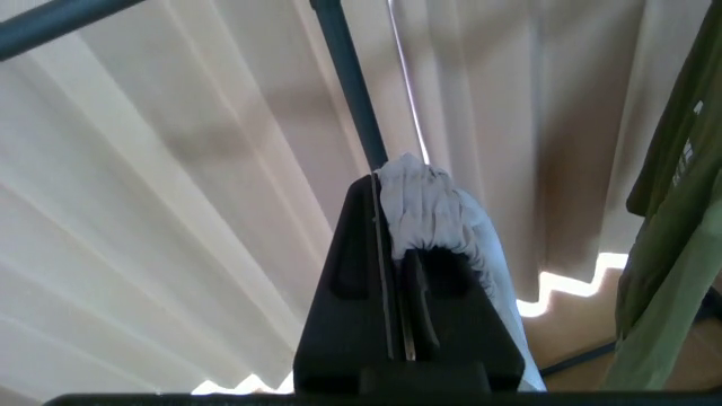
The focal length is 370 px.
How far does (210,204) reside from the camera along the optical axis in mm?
586

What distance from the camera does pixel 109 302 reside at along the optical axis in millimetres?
700

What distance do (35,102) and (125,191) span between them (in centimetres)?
15.3

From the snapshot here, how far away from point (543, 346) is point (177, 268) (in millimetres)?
921

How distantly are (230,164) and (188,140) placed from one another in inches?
2.59

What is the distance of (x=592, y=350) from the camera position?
0.947 m

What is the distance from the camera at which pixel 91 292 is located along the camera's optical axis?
67.7cm

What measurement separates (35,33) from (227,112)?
21.4 centimetres

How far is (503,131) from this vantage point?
1.947 ft

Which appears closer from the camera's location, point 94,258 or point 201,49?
point 201,49

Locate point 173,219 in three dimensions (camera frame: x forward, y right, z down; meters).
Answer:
(0.590, -0.299, 0.027)

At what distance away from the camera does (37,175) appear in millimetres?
510

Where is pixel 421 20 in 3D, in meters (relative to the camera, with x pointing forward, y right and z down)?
(0.464, 0.080, -0.231)

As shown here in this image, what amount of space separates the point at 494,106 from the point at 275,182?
0.359 m

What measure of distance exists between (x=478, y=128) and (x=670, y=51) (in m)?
0.336

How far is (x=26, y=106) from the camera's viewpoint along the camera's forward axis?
0.449 metres

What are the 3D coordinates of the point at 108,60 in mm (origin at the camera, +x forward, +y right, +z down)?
(430, -295, -168)

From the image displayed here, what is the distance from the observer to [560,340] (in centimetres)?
97.0

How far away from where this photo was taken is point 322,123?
53.5 cm
